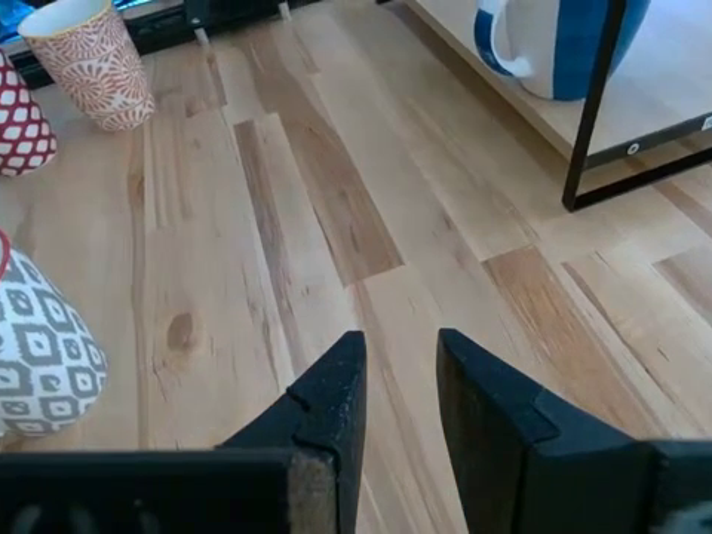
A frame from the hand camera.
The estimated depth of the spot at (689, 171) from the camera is 33 centimeters.
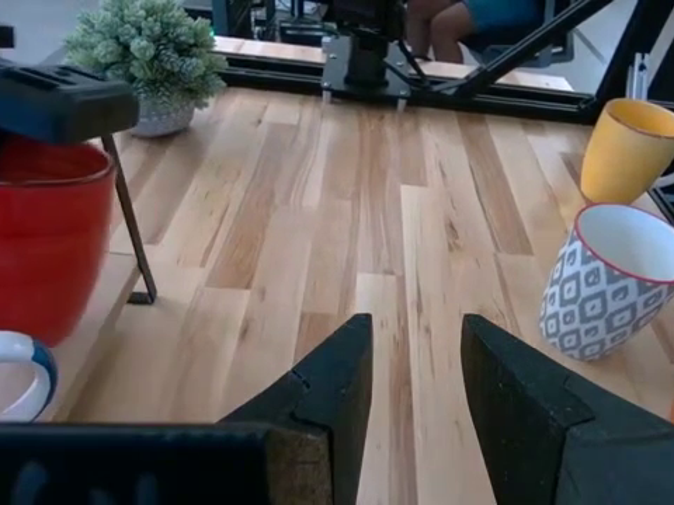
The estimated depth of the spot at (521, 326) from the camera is 37 centimeters.
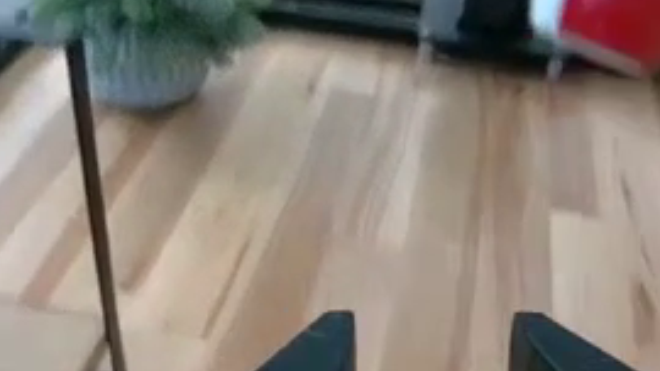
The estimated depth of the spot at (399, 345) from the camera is 40 centimeters.
